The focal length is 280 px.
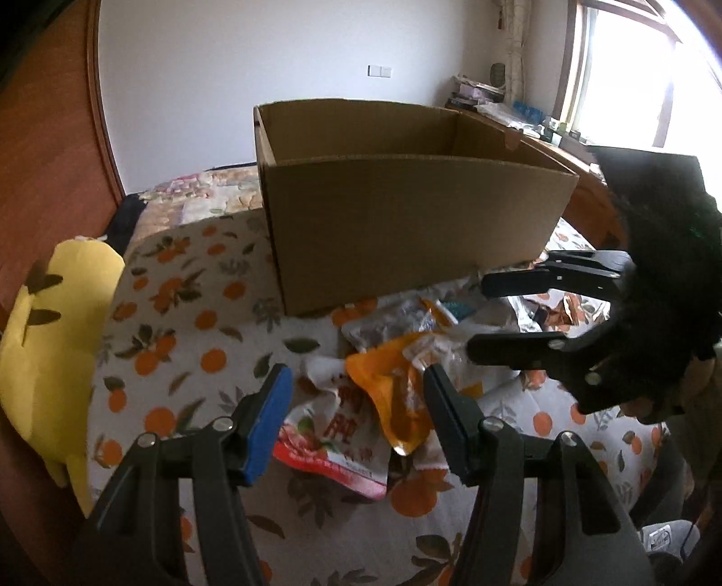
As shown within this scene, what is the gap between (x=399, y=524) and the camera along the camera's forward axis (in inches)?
4.54

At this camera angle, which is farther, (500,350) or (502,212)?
(502,212)

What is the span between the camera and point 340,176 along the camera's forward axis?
13.3 centimetres

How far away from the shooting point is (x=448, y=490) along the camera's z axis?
130 millimetres

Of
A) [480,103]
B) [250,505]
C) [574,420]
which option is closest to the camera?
[250,505]

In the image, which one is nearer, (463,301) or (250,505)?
(250,505)

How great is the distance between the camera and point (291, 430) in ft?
0.447

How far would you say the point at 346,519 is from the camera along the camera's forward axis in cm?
11.7

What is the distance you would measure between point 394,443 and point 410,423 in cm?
1.5

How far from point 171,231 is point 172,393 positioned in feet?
0.723

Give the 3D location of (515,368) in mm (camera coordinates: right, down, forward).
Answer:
(76, 34, 117)

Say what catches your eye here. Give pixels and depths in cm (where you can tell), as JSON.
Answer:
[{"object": "orange-print cloth", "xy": [181, 316], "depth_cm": 19.9}, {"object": "orange pouch", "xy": [397, 383], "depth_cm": 15.1}, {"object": "open brown cardboard box", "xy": [406, 217], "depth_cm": 17.0}, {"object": "yellow plush toy", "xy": [54, 334]}, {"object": "red-and-white packet", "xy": [334, 442], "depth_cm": 13.6}, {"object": "cluttered wooden desk", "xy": [595, 213]}]

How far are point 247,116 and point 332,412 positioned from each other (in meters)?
1.915

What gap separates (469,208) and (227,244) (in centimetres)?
23.5

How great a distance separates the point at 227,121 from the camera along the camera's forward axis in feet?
4.525

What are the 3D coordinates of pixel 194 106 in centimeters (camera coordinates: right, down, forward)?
(-104.3, -122.2, 120.1)

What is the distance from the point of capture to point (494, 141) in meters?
0.298

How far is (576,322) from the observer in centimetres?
22.6
